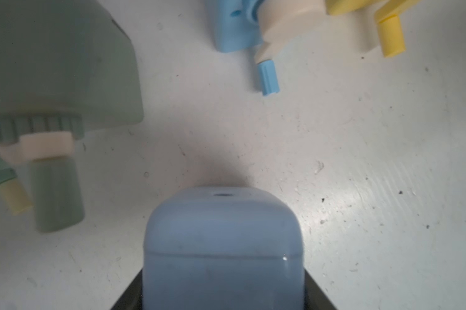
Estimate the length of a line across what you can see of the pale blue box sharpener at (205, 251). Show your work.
Actual size ≈ 5.0 cm
Edge pixels: (144, 251), (302, 251)
Size in pixels = 302 − 144 = 158 px
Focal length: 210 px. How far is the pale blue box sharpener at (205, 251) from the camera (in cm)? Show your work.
Depth = focal length × actual size / size in pixels = 210 × 5.0 / 158 = 6.6 cm
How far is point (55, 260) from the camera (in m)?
0.157
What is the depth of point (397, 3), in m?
0.118
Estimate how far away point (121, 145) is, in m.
0.152
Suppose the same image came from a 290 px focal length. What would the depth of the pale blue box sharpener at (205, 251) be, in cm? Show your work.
Depth = focal length × actual size / size in pixels = 290 × 5.0 / 158 = 9.2 cm
